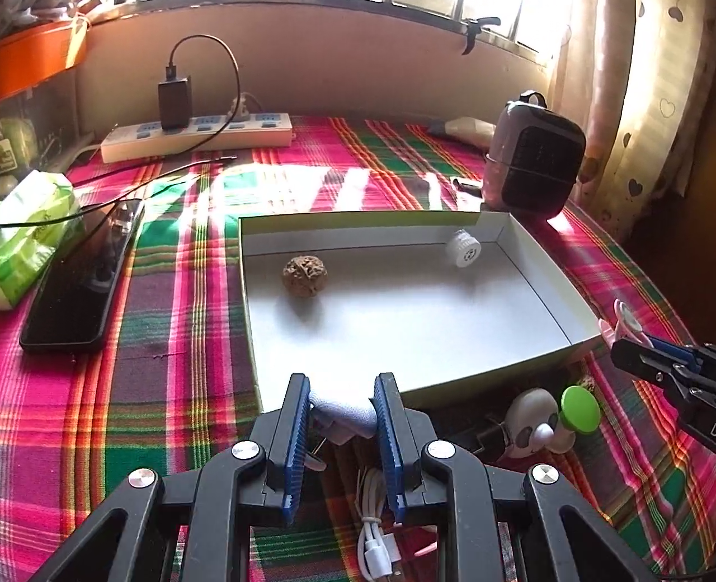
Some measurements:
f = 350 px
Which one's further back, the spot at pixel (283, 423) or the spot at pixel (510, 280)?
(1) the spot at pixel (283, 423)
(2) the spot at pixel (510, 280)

(2) the spot at pixel (510, 280)

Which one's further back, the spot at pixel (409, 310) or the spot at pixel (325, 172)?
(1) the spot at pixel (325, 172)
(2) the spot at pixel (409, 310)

(1) the spot at pixel (325, 172)

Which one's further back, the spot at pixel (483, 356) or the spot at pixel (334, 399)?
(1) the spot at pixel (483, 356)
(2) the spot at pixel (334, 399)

(1) the spot at pixel (483, 356)

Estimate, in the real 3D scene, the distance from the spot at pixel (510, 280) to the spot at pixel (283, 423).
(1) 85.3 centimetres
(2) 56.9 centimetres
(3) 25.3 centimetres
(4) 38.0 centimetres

(3) 25.3 centimetres

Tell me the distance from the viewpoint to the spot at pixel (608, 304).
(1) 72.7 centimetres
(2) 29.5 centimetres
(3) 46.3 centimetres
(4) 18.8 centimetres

(2) 29.5 centimetres

